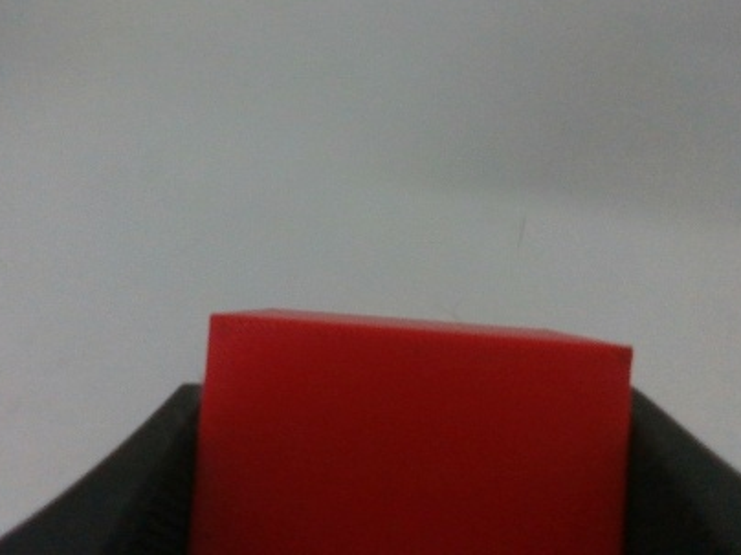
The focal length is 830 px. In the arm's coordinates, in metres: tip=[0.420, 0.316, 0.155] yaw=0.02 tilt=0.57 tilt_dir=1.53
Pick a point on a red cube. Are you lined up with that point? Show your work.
Red cube: pixel (411, 427)
Where the gripper would land: (398, 444)
Offset right in the picture ≈ 0.000 m
Offset up in the picture ≈ 0.003 m
Picture right, in the arm's axes = (cos(yaw), sin(yaw)) = (cos(0.02), sin(0.02)) = (1.000, 0.020)
Picture up, in the arm's axes = (-sin(yaw), cos(yaw)) = (-0.020, 1.000)
Move = offset right × picture right + offset up × picture up = 0.000 × (1.000, 0.020) + 0.003 × (-0.020, 1.000) = (0.000, 0.003) m
Target = tip + move = (0.420, 0.316) + (0.000, 0.003) = (0.420, 0.319) m
Distance to move = √(0.000² + 0.003²) = 0.003 m
Lined up (within 0.02 m)? 0.003 < 0.02, so yes
